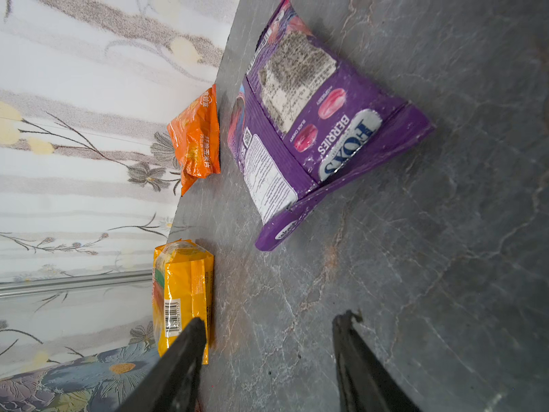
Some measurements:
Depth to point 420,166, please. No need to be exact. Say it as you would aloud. Eleven centimetres.
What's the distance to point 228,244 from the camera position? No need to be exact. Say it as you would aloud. Thirty centimetres.
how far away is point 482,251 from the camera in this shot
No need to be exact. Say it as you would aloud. Nine centimetres.
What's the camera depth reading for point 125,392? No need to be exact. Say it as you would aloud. Thirty-four centimetres.
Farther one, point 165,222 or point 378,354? Point 165,222.
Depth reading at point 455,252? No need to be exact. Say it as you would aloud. Ten centimetres.
